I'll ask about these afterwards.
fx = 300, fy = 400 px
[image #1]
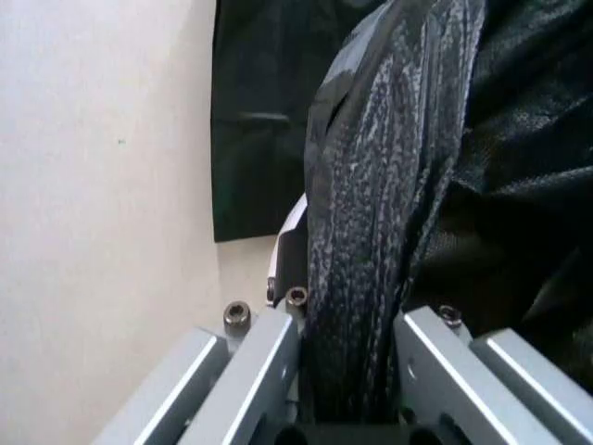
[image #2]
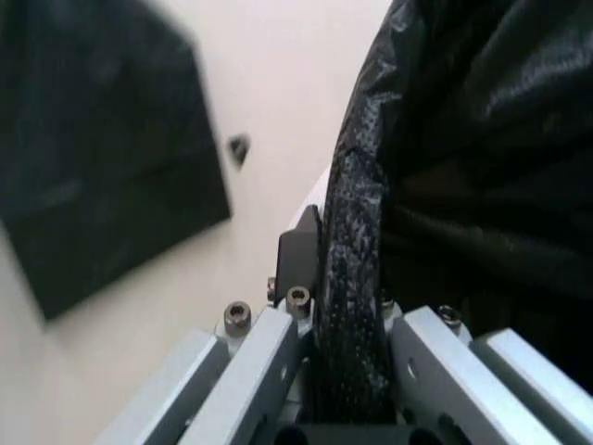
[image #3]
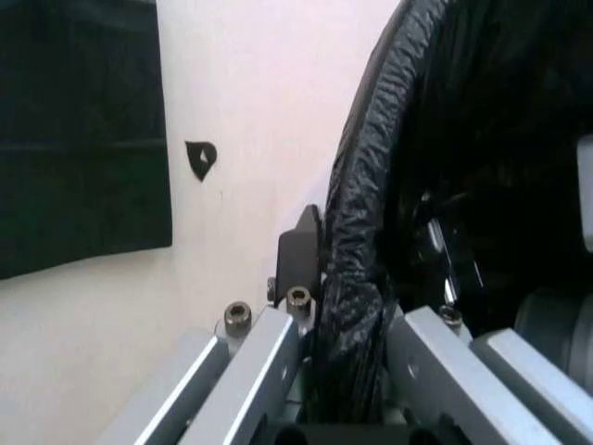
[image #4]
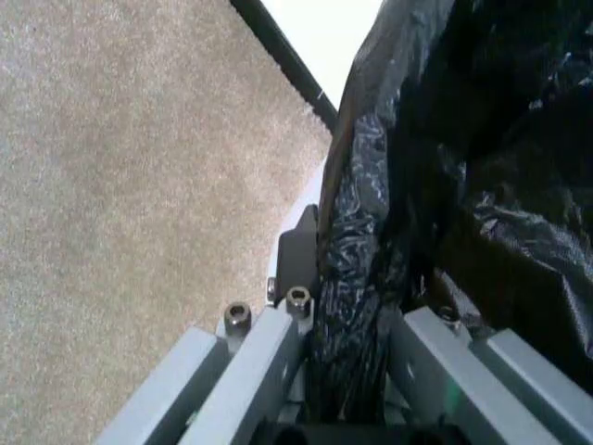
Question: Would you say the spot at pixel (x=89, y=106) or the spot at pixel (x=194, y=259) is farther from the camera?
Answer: The spot at pixel (x=194, y=259).

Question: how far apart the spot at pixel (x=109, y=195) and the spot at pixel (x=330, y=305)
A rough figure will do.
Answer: Around 437 mm.

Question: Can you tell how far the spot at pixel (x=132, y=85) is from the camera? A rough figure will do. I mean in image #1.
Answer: Around 345 mm.

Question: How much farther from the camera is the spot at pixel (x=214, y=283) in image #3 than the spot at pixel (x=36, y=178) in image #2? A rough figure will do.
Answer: 181 mm.

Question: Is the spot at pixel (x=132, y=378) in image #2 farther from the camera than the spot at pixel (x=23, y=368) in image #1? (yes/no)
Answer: Yes.

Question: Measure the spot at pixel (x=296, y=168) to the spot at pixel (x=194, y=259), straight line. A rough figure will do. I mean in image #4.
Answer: Around 273 mm.

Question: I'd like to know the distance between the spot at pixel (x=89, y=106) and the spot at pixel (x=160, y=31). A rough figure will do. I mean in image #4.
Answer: Around 139 mm.

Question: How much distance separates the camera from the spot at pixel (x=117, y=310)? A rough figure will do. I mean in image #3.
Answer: Around 458 mm.

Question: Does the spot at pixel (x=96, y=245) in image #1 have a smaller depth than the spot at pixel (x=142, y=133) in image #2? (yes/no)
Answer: Yes.

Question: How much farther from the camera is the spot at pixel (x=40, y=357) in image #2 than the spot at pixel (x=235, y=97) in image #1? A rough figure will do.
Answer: 89 mm.

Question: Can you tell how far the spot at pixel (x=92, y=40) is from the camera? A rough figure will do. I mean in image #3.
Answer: Around 324 mm.

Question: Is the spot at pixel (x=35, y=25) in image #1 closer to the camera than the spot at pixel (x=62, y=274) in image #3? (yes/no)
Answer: Yes.

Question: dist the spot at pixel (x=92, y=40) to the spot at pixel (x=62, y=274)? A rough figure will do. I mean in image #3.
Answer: Around 234 mm.

